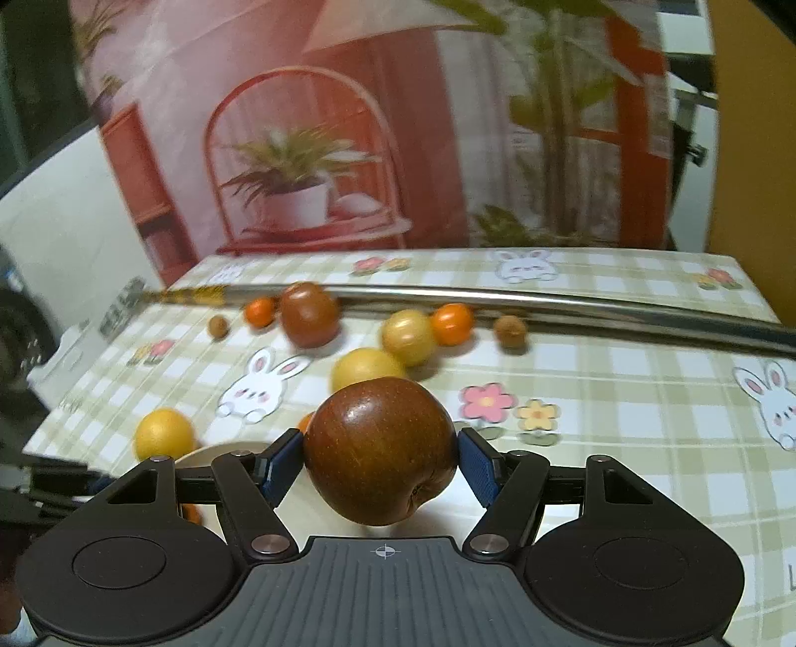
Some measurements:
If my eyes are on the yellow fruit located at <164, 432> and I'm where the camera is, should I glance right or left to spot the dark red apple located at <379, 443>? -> right
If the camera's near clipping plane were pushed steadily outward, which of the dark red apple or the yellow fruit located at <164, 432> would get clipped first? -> the dark red apple
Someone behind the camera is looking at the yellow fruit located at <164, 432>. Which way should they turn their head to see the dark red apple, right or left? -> right
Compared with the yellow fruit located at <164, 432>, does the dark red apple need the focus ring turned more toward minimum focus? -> yes
